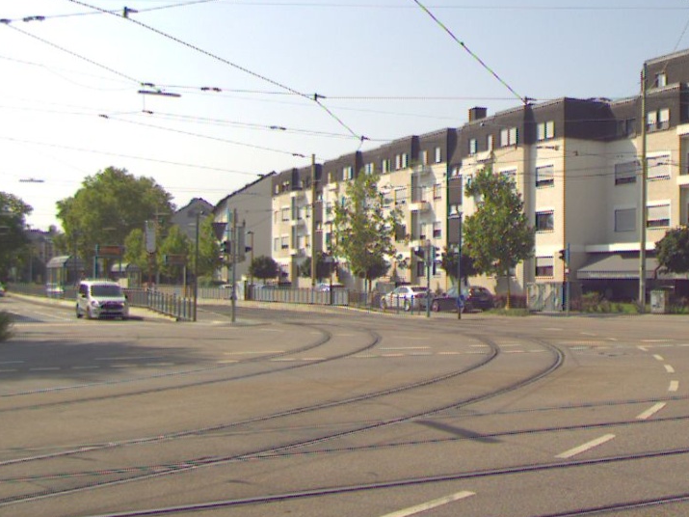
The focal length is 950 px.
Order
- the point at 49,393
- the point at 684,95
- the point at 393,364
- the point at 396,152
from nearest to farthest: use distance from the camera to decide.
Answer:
the point at 49,393 → the point at 393,364 → the point at 684,95 → the point at 396,152

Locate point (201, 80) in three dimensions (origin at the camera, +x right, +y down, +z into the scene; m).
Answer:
(-3.02, -3.69, 20.84)

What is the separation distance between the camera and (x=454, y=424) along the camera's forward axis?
32.4 ft

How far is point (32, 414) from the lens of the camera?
11.2 meters

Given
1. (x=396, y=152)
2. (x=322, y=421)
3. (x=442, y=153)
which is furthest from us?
(x=396, y=152)

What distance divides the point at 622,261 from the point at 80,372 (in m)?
42.2

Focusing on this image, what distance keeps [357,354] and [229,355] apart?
255 cm

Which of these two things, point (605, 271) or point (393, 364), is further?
point (605, 271)

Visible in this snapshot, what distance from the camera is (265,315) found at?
3733cm

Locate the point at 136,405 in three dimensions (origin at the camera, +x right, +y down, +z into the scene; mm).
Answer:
(-2448, 1682, 11595)

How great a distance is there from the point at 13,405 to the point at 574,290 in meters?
43.2

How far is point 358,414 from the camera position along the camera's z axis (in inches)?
427

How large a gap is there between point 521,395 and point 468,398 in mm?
949

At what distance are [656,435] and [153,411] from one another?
18.7ft

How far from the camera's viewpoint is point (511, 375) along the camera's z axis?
590 inches

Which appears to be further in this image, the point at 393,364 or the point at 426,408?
the point at 393,364

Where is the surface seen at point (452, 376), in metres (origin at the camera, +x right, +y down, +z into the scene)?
(1.69, 1.76, 14.65)

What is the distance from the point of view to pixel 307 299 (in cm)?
5091

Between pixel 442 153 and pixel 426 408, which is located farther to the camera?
pixel 442 153

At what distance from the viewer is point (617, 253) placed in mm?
54482

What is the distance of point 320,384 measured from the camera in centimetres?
1397

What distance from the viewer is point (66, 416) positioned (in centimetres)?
1091

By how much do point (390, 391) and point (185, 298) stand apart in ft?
95.8
